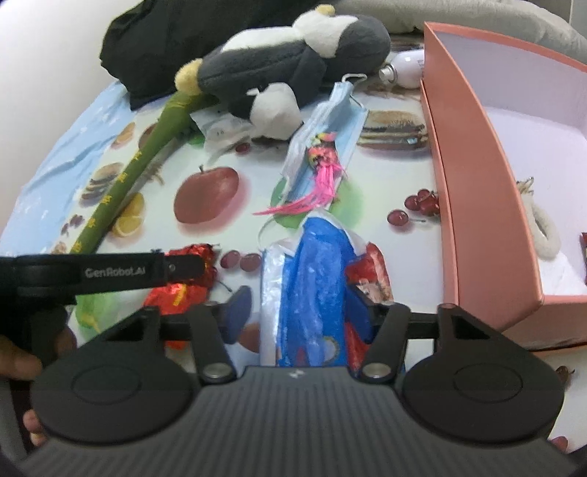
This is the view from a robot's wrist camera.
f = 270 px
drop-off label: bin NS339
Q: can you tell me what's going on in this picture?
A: a black gripper is reaching over a fruit-patterned surface with some crinkly packets, a pinkish box and other bits spread around.
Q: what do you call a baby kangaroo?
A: a joey
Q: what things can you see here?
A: there's a black gripper, a pinkish box, blue and red crinkly packets, a grey and white plush-looking thing and a fruit-print surface.
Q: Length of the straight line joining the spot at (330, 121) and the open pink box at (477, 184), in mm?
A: Straight line: 196 millimeters.
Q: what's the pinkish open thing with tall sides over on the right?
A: a box
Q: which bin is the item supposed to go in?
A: it should go in bin NS339.
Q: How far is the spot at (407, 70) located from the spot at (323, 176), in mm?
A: They're about 226 millimeters apart.
